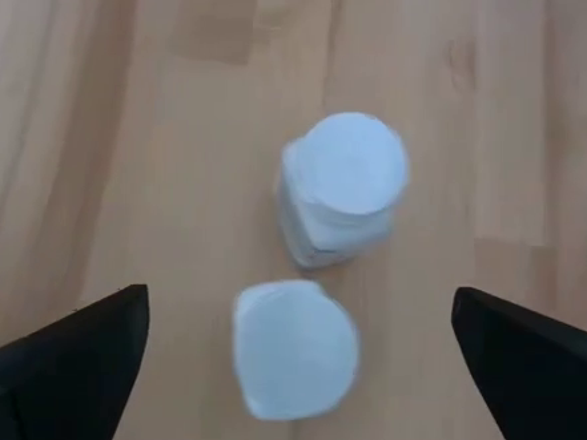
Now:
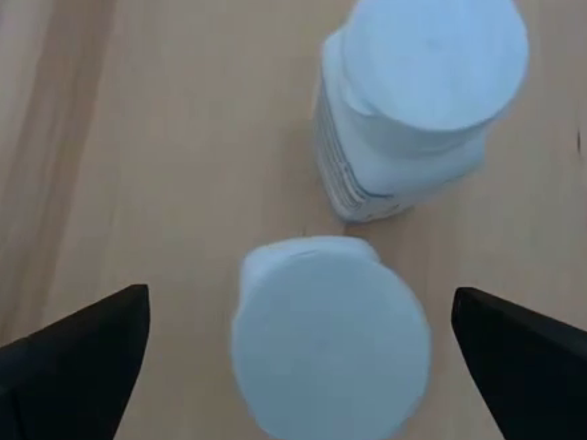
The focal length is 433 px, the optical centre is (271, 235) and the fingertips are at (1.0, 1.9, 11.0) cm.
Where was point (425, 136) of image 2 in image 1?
[349, 217]
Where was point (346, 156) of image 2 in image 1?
[302, 225]
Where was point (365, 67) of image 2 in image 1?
[311, 174]
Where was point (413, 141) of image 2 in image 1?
[342, 219]
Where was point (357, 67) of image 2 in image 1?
[306, 174]
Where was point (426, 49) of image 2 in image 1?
[346, 163]
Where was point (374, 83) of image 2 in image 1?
[317, 183]
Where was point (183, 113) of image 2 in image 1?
[178, 186]
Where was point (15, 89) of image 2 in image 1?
[44, 164]
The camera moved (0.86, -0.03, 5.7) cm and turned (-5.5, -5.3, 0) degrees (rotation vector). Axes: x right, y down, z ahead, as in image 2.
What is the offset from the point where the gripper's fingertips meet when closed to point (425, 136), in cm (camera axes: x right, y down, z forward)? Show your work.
Same point in image 1: (349, 217)
Lens distortion: small
With the camera's turn undone = (349, 217) rotated by (5.5, 5.3, 0) degrees = (392, 174)
Parallax in y = 174 - 136 = 38 px
Pixels from centre = 174 - 235 = -61 px
Depth = (focal length * move down - pixels from centre * move ahead) / parallax = (433 * (-0.03) - (-61) * 5.7) / 38 = (-12.99 - (-347.7)) / 38 = 334.71 / 38 = 8.8 cm
Right of the camera = (x - centre x) * depth / focal length = (425 - 271) * 8.8 / 433 = 3.1 cm
Down from the camera = (y - centre y) * depth / focal length = (136 - 235) * 8.8 / 433 = -2.0 cm
Offset = (right, down, depth) - fingertips = (3.1, -2.0, 8.8) - (1.0, 1.9, 11.0) = (2.1, -3.9, -2.2) cm
Between the fingers? no
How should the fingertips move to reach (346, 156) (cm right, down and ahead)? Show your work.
Same point in image 1: (302, 225)
Lens distortion: small
With the camera's turn undone = (302, 225) rotated by (5.5, 5.3, 0) degrees = (343, 183)
Parallax in y = 183 - 156 = 27 px
Pixels from centre = 183 - 235 = -52 px
Depth = (focal length * move down - pixels from centre * move ahead) / parallax = (433 * (-0.03) - (-52) * 5.7) / 27 = (-12.99 - (-296.4)) / 27 = 283.41 / 27 = 10.5 cm
Right of the camera = (x - centre x) * depth / focal length = (346 - 271) * 10.5 / 433 = 1.8 cm
Down from the camera = (y - centre y) * depth / focal length = (156 - 235) * 10.5 / 433 = -1.9 cm
Offset = (right, down, depth) - fingertips = (1.8, -1.9, 10.5) - (1.0, 1.9, 11.0) = (0.8, -3.8, -0.5) cm
Between the fingers? no
